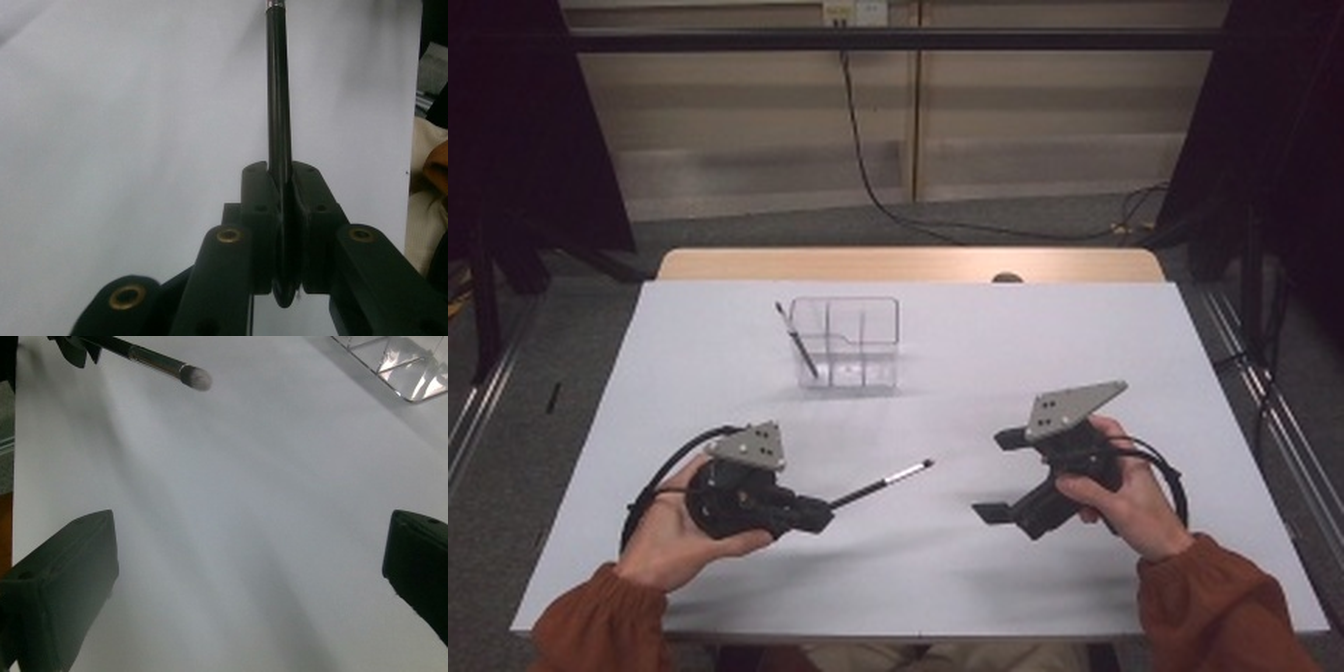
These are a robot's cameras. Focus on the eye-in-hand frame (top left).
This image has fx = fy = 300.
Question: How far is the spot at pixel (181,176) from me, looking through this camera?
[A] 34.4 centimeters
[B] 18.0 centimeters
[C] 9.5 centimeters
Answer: [B]

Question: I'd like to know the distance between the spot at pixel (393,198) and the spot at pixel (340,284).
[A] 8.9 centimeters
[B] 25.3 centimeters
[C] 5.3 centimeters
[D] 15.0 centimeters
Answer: [D]

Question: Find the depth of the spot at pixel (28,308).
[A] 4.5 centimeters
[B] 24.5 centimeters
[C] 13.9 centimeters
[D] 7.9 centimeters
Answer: [C]

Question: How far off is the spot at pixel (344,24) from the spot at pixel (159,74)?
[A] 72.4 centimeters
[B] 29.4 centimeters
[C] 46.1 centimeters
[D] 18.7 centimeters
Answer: [D]

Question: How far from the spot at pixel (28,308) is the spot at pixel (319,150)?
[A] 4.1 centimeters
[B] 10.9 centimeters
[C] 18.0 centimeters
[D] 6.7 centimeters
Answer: [C]

